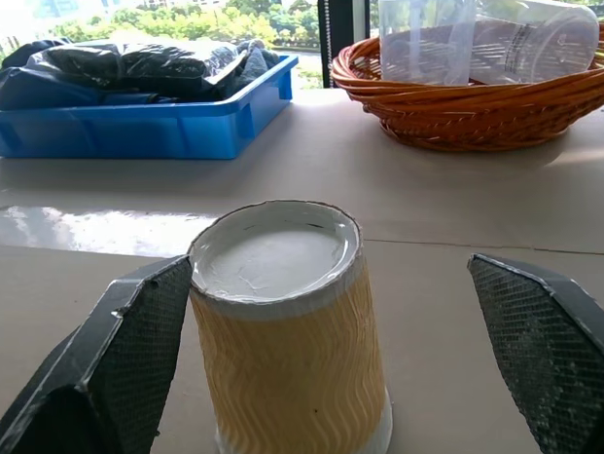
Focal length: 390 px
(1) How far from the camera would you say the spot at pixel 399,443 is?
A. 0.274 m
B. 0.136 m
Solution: B
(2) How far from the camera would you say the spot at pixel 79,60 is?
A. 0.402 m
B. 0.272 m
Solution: A
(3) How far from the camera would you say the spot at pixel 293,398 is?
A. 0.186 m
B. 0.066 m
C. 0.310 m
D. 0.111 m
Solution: D
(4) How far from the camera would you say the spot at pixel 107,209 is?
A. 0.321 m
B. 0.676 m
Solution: A
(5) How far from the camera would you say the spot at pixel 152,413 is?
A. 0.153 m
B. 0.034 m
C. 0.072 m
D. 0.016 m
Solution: C
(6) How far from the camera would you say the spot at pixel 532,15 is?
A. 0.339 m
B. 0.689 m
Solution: A
